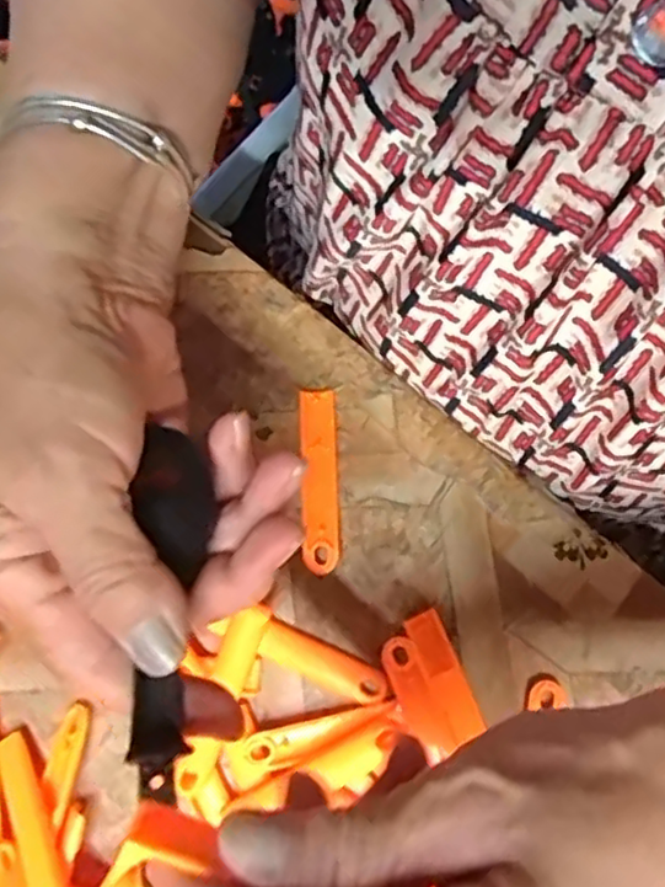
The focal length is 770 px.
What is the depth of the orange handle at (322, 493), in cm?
32.2
